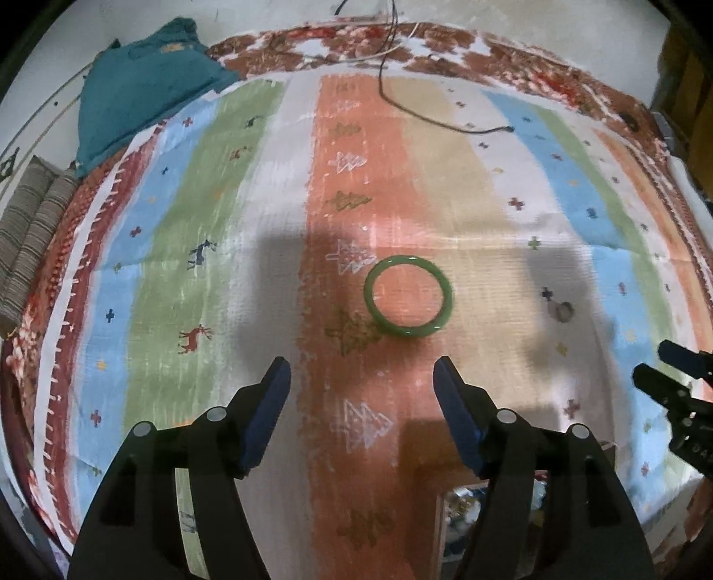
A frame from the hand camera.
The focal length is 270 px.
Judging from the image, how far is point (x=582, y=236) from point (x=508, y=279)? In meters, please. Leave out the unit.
0.147

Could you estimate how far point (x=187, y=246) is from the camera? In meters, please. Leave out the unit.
0.234

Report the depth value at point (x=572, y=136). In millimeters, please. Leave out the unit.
370

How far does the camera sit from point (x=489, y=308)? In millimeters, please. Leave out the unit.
219

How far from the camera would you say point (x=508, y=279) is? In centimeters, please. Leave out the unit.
23.0

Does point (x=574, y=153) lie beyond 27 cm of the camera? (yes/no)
yes

